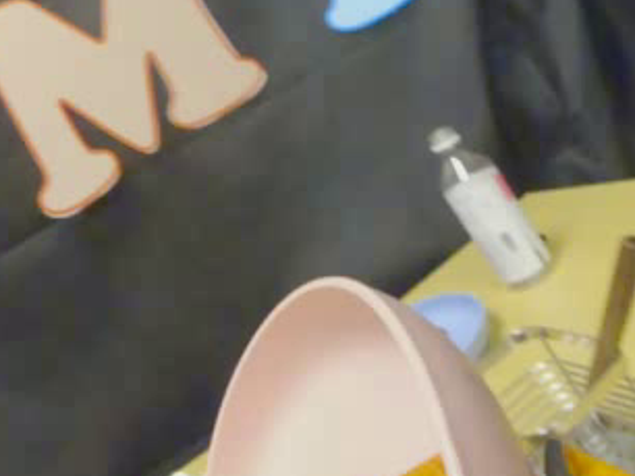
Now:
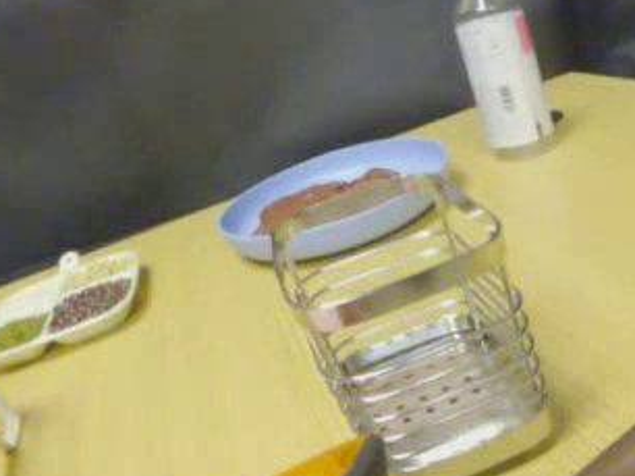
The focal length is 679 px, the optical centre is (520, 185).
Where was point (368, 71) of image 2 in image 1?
[360, 247]
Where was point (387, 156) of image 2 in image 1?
[432, 316]
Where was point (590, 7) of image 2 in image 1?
[522, 132]
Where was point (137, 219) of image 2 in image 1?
[193, 428]
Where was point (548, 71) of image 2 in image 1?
[507, 196]
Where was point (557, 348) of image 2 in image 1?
out of view
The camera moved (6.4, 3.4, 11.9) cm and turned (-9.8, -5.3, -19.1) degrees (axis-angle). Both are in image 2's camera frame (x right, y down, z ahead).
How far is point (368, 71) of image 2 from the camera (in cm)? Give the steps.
Same point in image 1: (360, 247)
Lens distortion: too large to triangulate
Estimated depth ≈ 86.7 cm
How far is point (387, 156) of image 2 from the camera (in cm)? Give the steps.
Same point in image 1: (432, 316)
Lens distortion: too large to triangulate
Estimated depth ≈ 64.8 cm
